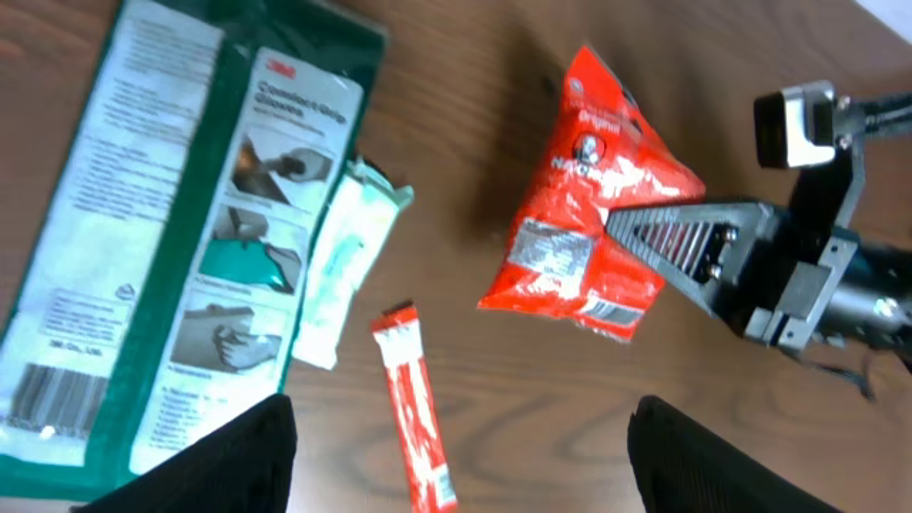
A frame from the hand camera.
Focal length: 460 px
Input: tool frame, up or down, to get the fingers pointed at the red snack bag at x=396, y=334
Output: For pointing at the red snack bag at x=396, y=334, the required vertical shift in the gripper's own frame is down.
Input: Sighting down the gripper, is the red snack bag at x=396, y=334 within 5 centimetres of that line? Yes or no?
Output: no
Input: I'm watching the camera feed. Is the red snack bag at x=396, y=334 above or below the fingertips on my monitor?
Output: In the picture, the red snack bag at x=396, y=334 is above the fingertips.
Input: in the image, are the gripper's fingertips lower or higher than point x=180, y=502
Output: The gripper's fingertips are higher in the image.
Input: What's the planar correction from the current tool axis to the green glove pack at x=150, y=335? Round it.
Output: To line the gripper up with the green glove pack at x=150, y=335 in its own frame, it should move 6 inches to the left and 3 inches down.
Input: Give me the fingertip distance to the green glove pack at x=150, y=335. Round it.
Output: The straight-line distance between the gripper tips and the green glove pack at x=150, y=335 is 8 inches.
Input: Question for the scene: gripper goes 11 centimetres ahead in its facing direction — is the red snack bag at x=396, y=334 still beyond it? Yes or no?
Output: yes
